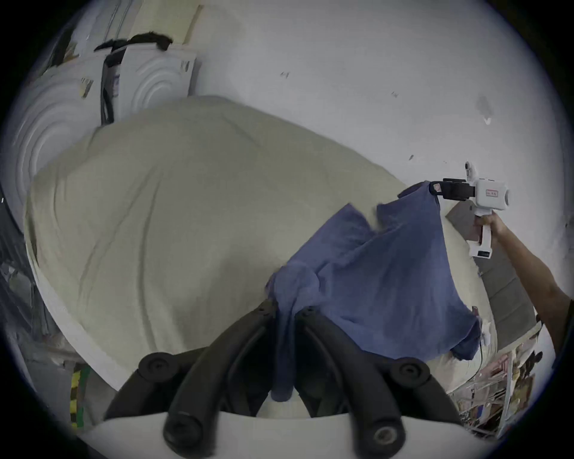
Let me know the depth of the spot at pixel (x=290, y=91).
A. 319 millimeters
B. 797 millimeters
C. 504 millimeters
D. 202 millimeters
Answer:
B
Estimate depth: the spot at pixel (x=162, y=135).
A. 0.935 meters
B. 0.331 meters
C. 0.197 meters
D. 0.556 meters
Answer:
B
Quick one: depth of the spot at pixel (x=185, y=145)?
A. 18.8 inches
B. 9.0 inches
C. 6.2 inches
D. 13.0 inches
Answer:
D
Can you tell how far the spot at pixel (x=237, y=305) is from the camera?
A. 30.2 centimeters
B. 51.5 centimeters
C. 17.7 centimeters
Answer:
C
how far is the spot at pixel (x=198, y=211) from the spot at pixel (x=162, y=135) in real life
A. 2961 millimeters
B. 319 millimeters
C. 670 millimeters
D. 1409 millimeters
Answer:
B
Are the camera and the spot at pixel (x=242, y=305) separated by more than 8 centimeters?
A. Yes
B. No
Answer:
A
